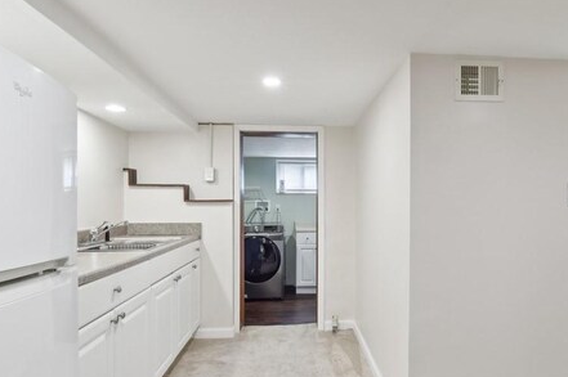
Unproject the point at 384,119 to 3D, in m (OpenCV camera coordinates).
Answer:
(0.66, -0.45, 2.43)

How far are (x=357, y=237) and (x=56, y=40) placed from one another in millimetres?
2719

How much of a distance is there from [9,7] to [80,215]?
1767 millimetres

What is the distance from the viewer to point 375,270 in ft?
8.80

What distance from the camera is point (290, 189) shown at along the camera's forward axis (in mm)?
6004

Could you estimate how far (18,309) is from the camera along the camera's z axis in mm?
1023

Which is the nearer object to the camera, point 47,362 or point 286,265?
point 47,362

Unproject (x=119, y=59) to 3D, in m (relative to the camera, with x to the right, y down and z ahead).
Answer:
(-0.82, -0.65, 2.09)

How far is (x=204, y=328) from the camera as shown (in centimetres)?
364

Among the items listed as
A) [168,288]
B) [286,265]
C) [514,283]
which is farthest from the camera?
[286,265]

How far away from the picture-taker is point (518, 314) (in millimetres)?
1834

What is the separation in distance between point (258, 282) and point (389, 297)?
9.76 feet

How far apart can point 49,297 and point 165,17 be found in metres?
1.14

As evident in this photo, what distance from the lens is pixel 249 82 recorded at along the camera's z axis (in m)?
2.48

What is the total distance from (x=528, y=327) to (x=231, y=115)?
2.71 meters

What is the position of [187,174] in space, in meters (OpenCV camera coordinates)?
(-0.90, -0.13, 3.80)

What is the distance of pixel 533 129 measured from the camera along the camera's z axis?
1.87 m

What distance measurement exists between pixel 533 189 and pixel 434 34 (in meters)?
0.97

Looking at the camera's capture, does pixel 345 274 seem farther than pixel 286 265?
No

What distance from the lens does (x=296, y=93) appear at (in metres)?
2.66

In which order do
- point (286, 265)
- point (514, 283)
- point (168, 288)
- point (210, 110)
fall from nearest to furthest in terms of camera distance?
point (514, 283) → point (168, 288) → point (210, 110) → point (286, 265)

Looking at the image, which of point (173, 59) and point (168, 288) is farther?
point (168, 288)

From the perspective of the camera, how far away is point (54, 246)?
3.92ft
